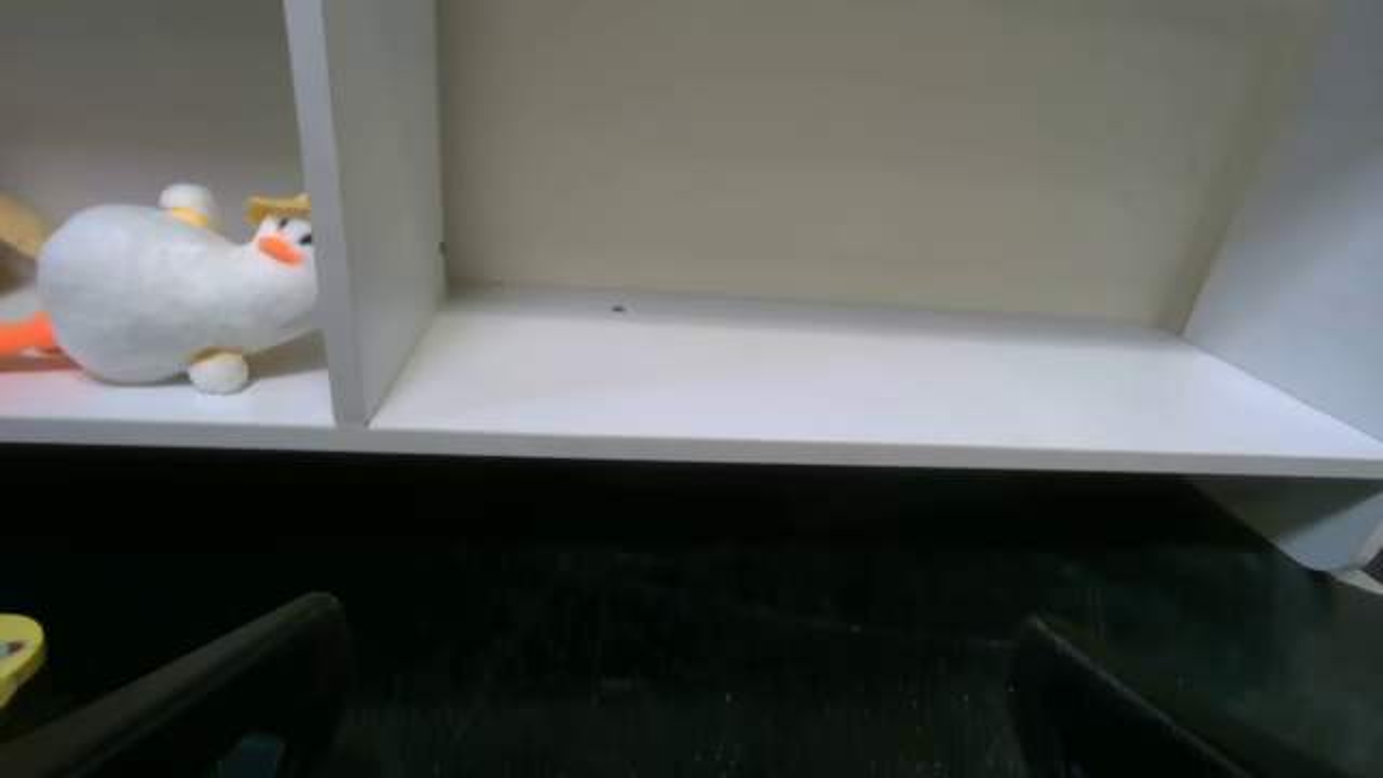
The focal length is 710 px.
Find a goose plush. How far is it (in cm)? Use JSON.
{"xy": [165, 299], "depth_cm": 28.7}
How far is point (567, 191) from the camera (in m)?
0.458
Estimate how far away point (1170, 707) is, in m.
0.075
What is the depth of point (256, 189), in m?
0.411
